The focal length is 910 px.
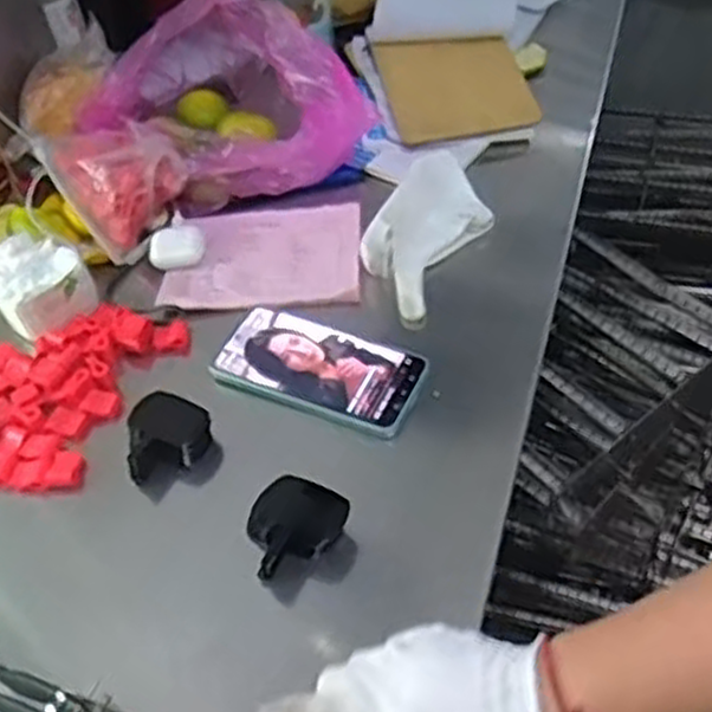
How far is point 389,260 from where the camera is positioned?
0.773m

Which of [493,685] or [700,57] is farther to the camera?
[700,57]

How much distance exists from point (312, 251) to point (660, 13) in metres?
0.885

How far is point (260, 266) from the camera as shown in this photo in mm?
808

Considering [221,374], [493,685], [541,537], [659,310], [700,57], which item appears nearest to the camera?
[493,685]

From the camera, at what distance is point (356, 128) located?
0.803 m

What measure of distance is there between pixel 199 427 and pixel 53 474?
11.2 cm

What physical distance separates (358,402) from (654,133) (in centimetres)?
84.2

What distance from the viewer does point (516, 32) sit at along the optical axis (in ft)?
3.406

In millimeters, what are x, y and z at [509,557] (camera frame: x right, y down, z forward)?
(173, 226, 1031)

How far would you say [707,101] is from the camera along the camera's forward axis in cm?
166.2

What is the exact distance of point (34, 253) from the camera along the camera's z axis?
784mm

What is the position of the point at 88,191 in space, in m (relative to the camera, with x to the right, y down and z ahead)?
(-0.238, -0.147, 0.819)

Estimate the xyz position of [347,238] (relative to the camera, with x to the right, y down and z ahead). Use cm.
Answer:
(-0.8, -10.6, 81.5)

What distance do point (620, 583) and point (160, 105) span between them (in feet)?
2.410

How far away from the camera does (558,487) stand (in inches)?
29.07

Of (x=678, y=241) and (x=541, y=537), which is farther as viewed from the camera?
(x=678, y=241)

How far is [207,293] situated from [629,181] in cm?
74.7

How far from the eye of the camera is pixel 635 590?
3.304 ft

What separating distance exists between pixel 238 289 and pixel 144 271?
0.099m

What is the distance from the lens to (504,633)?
3.681ft

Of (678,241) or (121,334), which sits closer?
(121,334)

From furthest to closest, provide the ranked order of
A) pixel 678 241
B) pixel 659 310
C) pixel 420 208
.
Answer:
1. pixel 678 241
2. pixel 659 310
3. pixel 420 208
